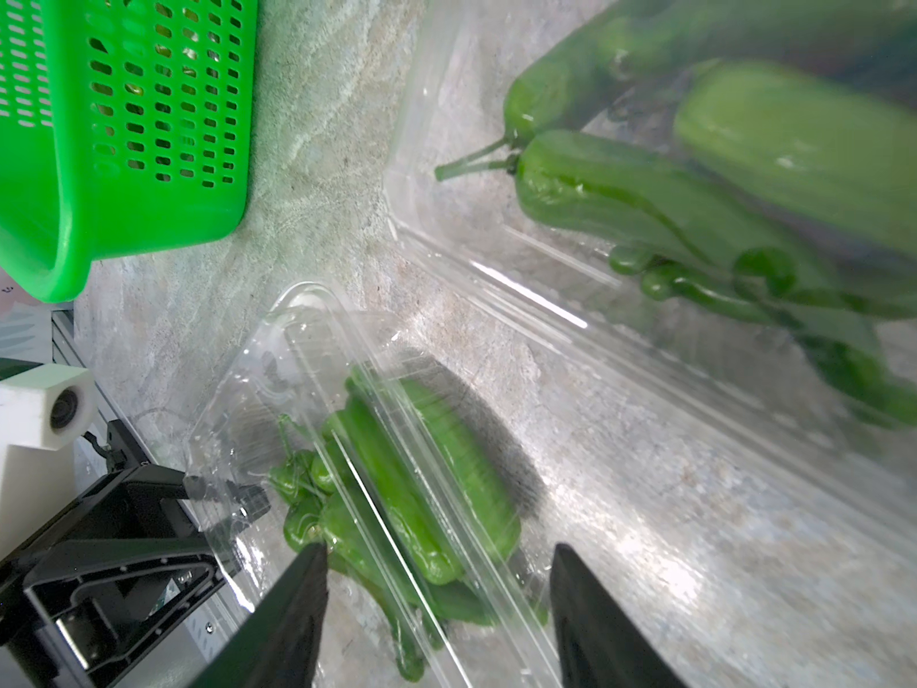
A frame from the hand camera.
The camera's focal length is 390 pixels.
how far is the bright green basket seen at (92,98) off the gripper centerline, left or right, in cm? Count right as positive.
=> -14.2
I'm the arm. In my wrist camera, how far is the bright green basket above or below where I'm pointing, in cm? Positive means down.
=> -10.1
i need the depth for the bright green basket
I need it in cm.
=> 15.3
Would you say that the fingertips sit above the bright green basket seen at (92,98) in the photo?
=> no
